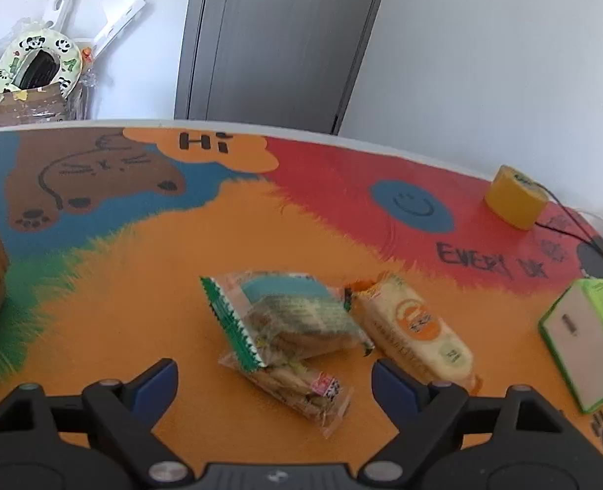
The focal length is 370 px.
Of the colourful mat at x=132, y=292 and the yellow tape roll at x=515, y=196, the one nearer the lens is the colourful mat.
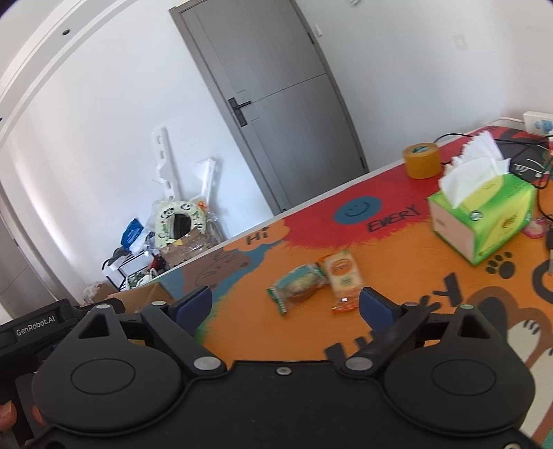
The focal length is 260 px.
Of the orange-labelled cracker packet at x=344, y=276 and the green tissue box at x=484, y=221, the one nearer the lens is the green tissue box.
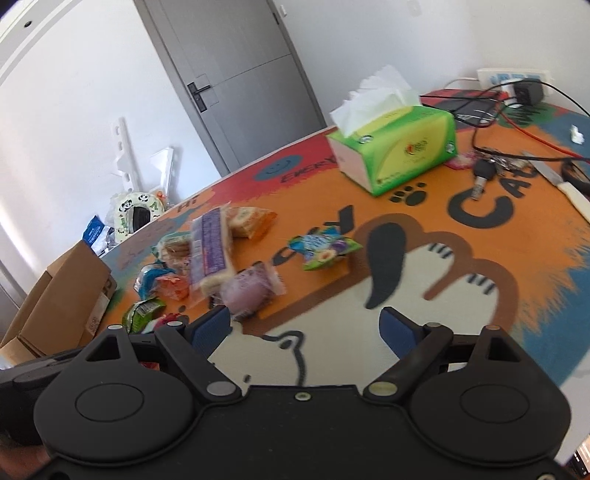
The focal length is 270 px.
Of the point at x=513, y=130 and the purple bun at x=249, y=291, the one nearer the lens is the purple bun at x=249, y=291.
